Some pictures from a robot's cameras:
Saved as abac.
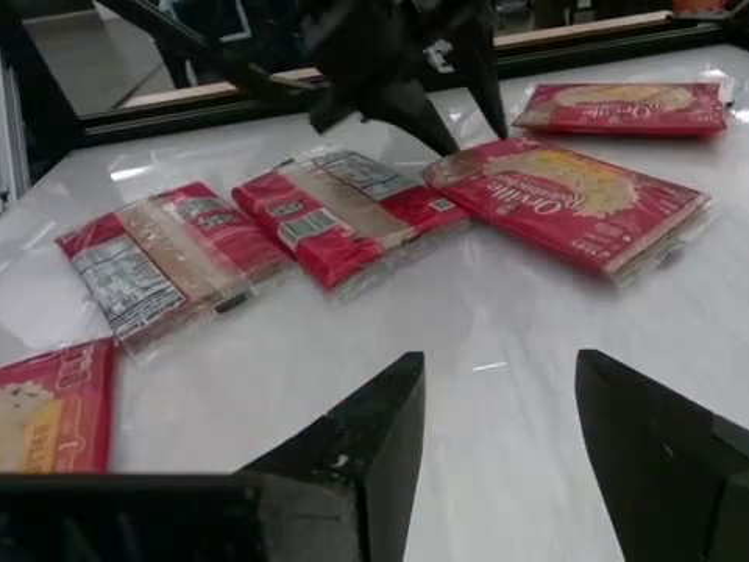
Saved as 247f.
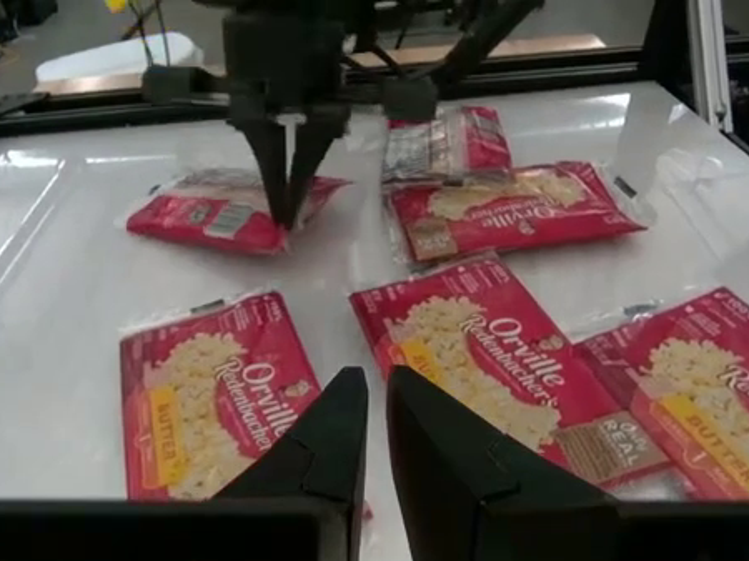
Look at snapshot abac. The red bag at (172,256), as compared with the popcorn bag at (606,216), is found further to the left in the image.
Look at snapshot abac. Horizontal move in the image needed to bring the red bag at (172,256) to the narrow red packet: right.
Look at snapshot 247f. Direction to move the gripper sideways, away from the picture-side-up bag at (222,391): right.
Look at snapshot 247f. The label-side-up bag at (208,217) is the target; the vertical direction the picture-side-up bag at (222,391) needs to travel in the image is up.
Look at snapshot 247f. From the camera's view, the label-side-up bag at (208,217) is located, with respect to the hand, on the left.
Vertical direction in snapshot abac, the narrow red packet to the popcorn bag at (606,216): down.
